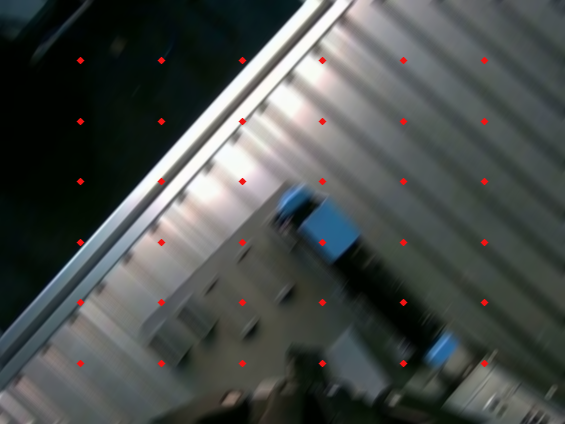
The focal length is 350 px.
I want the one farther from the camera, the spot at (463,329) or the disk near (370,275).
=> The spot at (463,329)
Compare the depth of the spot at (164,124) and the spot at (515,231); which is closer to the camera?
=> The spot at (515,231)
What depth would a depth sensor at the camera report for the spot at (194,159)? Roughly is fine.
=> 13 in
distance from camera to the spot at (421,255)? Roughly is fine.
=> 13 in
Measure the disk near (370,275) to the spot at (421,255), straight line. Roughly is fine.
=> 7 in
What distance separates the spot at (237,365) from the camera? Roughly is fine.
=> 13 in
